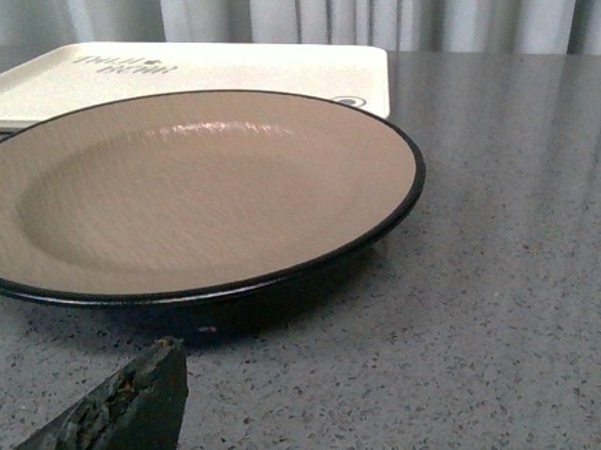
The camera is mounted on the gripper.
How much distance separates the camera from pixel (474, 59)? Approximately 24.9 in
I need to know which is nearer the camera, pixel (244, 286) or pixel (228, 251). Pixel (244, 286)
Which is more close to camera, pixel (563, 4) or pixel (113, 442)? Pixel (113, 442)
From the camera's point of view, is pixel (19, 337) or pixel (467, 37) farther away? Pixel (467, 37)
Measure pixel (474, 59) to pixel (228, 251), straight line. Approximately 19.2 in
